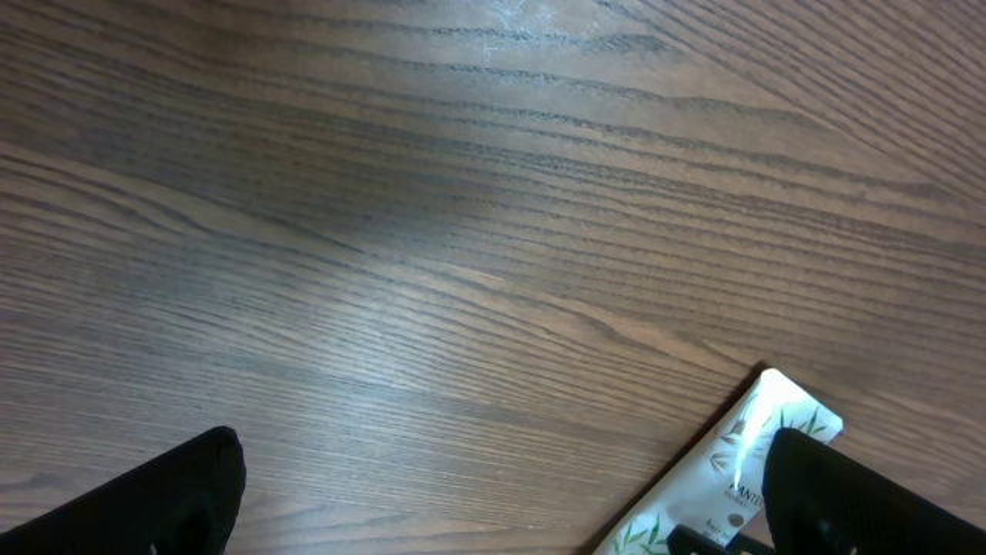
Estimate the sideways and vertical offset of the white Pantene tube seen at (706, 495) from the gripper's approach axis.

You'd move 13.6 centimetres to the right and 19.1 centimetres down.

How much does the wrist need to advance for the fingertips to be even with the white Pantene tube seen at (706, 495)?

15.3 centimetres in the pointing direction.

